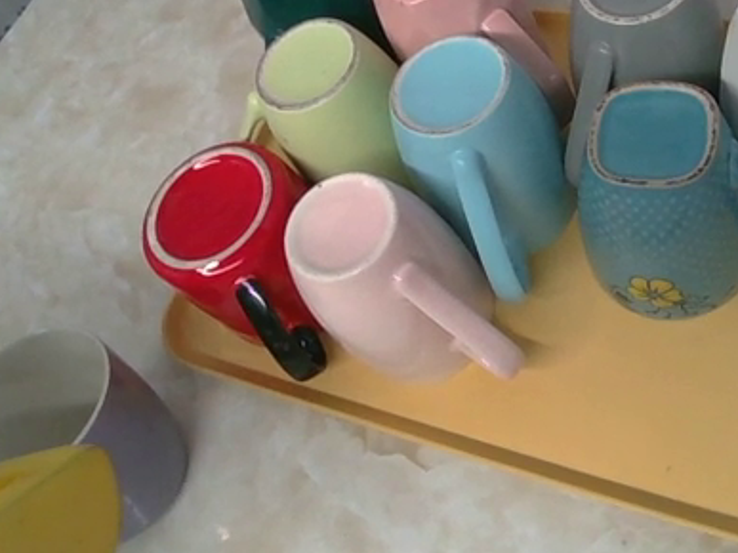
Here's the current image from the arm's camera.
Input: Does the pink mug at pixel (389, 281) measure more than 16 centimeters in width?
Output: No
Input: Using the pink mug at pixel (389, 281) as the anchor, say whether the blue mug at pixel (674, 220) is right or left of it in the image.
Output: right
